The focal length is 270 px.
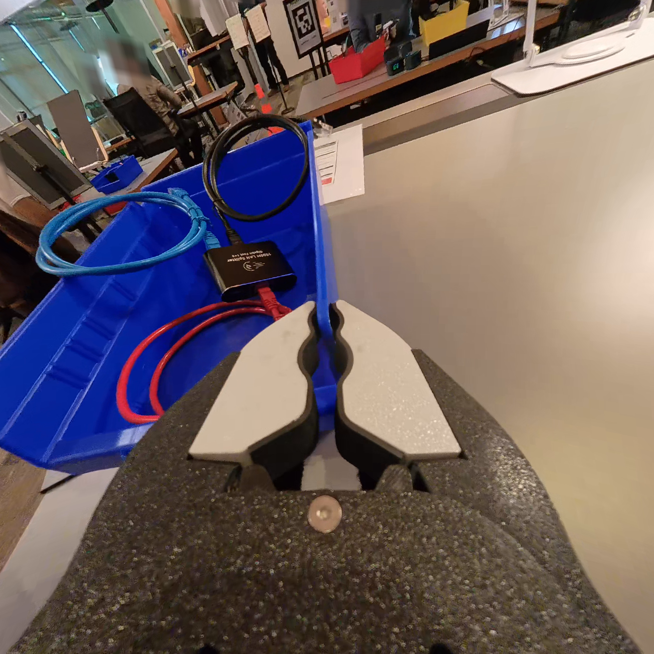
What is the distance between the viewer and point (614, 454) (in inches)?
5.26

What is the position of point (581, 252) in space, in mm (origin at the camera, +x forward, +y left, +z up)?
(209, -194, 57)

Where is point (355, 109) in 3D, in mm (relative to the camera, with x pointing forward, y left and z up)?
(1534, -161, 1218)

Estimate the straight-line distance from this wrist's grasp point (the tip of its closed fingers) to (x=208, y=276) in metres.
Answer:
0.261

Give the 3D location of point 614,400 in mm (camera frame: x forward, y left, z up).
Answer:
(147, -154, -39)

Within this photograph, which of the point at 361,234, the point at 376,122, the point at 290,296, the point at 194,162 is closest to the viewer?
the point at 290,296

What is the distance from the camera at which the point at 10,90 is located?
178.02 inches

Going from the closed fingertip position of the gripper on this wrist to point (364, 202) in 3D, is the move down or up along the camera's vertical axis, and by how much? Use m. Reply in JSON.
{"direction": "up", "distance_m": 0.150}

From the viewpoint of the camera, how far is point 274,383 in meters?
0.082

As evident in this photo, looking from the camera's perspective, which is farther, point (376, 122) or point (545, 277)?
point (376, 122)

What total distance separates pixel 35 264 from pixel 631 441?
88.90 inches

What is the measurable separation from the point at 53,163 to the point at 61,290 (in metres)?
1.730

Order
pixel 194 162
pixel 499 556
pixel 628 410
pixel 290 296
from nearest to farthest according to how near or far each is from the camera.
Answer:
1. pixel 499 556
2. pixel 628 410
3. pixel 290 296
4. pixel 194 162

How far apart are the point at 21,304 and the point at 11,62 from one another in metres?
6.069

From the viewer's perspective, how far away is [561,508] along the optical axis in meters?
0.128

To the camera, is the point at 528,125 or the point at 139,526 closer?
the point at 139,526

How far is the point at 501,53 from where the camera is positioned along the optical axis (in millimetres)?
1276

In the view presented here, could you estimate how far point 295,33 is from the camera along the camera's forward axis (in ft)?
6.754

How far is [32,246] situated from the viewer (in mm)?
1383

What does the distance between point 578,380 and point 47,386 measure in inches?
13.18

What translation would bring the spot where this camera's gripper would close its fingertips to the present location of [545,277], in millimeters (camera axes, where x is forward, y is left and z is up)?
(62, -164, 27)

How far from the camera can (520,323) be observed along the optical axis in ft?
0.621

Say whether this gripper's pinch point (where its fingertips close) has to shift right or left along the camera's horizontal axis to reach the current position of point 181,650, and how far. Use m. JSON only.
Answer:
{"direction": "left", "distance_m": 0.019}

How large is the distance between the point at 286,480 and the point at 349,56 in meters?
2.031

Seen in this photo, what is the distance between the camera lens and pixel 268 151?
30.1cm

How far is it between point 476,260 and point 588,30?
199.5 cm
